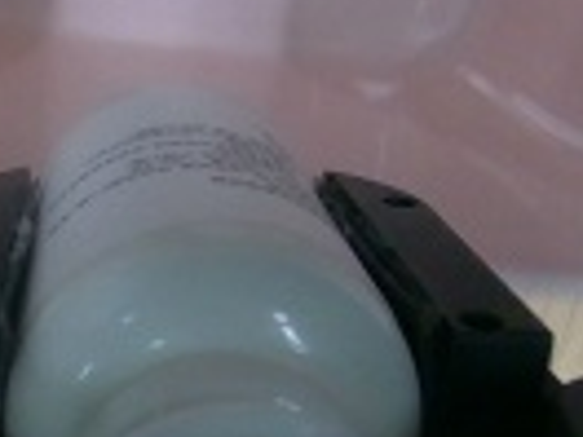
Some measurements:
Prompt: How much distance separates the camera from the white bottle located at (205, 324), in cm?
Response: It's 7.2 cm away.

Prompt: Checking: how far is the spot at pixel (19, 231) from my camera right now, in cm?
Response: 9.1 cm, roughly.

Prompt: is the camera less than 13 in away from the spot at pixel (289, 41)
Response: Yes.

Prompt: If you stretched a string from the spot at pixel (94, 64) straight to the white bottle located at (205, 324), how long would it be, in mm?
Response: The distance is about 188 mm.

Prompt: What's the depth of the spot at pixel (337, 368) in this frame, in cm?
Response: It's 7.4 cm away.

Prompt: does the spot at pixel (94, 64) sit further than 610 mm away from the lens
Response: No.

